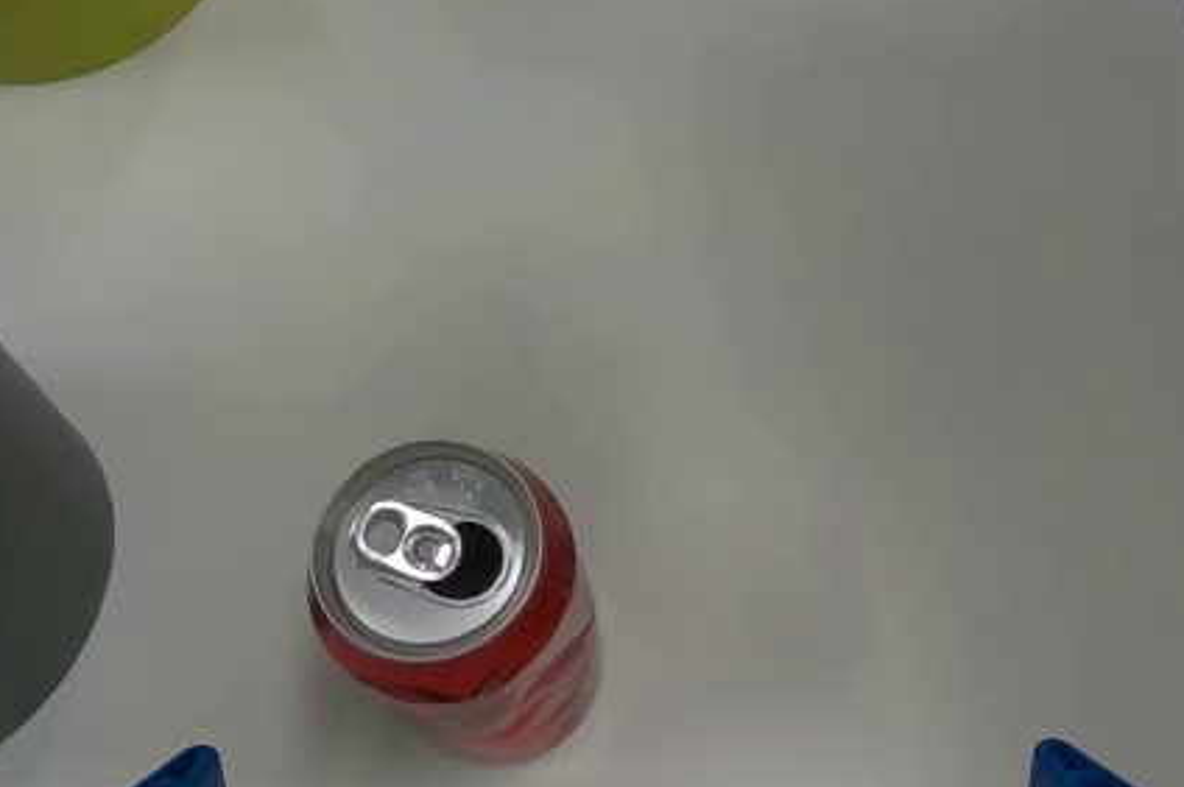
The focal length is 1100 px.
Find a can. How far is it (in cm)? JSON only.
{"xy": [464, 590], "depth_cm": 25.5}
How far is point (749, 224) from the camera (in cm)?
44.1
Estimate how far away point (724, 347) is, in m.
0.418
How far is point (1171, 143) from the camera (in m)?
0.451
